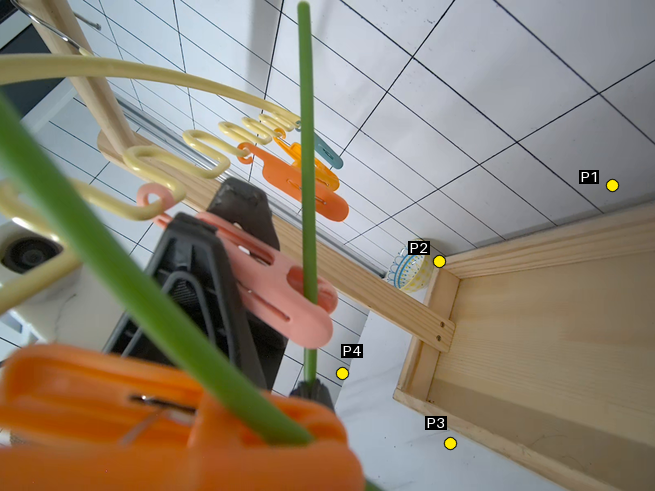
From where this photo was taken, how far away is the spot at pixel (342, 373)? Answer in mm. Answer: 762
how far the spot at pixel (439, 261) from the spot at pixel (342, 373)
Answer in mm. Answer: 428
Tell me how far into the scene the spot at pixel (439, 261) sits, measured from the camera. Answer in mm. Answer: 507
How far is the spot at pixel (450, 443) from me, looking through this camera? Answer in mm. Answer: 376
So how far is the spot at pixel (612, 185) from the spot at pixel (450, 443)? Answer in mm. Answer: 355
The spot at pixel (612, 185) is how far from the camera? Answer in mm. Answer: 345
